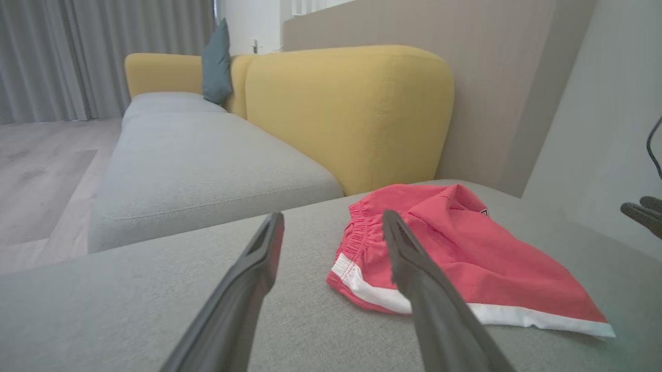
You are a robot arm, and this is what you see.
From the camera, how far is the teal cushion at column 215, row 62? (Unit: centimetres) 154.3
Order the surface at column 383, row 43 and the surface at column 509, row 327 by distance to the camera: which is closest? surface at column 509, row 327
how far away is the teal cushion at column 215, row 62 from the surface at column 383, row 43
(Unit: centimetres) 111.6
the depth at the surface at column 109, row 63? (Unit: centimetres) 255.0
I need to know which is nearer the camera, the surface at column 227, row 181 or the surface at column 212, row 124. surface at column 227, row 181
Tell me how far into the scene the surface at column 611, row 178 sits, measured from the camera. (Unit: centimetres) 67.0
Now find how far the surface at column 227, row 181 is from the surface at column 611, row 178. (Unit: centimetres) 102.2
